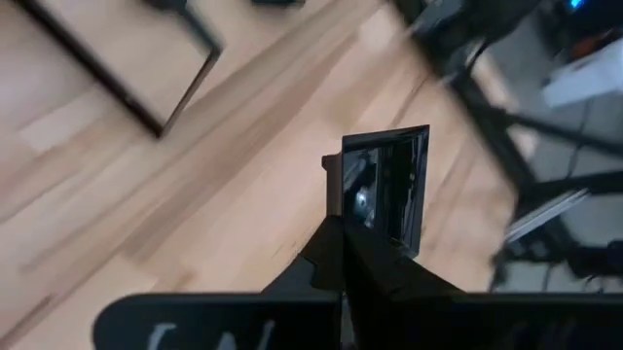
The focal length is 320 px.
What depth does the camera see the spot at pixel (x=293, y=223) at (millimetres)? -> About 361 mm.
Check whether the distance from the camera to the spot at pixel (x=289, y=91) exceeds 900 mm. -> No.
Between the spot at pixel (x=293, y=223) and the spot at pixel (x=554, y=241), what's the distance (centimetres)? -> About 65.1 cm.
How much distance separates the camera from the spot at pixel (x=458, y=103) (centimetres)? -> About 59.1 cm.
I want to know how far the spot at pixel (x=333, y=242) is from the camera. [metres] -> About 0.083 m.
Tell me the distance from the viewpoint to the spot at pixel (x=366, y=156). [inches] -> About 4.8 in.
